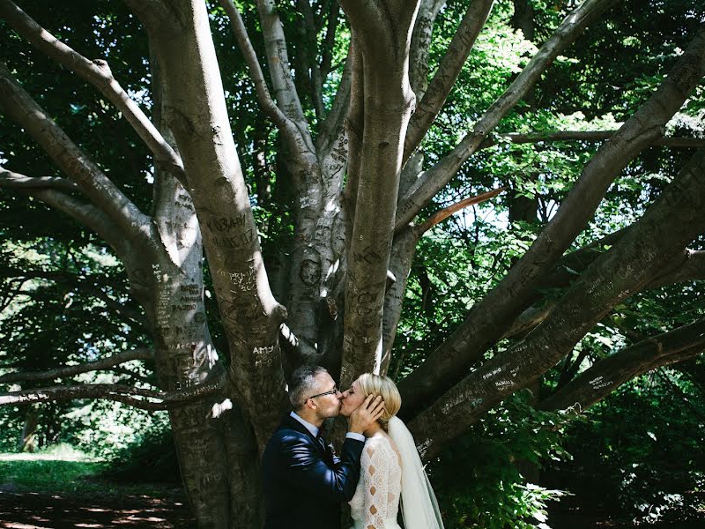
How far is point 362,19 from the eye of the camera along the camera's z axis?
8.78 feet

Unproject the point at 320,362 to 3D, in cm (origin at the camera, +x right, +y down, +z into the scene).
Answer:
(-28, 85, 548)

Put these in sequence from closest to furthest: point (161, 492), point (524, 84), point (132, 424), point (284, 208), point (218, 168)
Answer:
1. point (218, 168)
2. point (524, 84)
3. point (284, 208)
4. point (161, 492)
5. point (132, 424)

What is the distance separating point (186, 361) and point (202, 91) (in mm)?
2860

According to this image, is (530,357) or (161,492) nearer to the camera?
(530,357)

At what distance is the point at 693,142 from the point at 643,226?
5.99 feet

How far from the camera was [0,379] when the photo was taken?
498 centimetres

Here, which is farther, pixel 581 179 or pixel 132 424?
pixel 132 424

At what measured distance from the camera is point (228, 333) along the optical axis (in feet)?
14.8

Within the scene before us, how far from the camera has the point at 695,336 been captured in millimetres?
5017

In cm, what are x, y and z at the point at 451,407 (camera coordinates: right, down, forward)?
(77, 111, 491)

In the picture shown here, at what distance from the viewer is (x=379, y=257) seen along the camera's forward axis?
12.9ft

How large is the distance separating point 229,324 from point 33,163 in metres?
5.27

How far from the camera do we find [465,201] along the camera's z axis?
5.09 m

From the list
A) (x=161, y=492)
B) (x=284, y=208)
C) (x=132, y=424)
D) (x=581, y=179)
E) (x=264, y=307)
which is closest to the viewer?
(x=264, y=307)

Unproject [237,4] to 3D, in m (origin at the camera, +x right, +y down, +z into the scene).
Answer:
(-1.58, -3.57, 8.74)

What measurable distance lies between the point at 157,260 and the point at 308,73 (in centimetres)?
457

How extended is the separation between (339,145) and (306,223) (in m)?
1.04

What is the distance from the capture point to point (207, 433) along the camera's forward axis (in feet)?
17.8

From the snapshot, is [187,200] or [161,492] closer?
[187,200]

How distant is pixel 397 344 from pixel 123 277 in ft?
14.1

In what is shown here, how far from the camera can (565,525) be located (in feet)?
32.5

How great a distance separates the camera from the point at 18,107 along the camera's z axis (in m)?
5.31
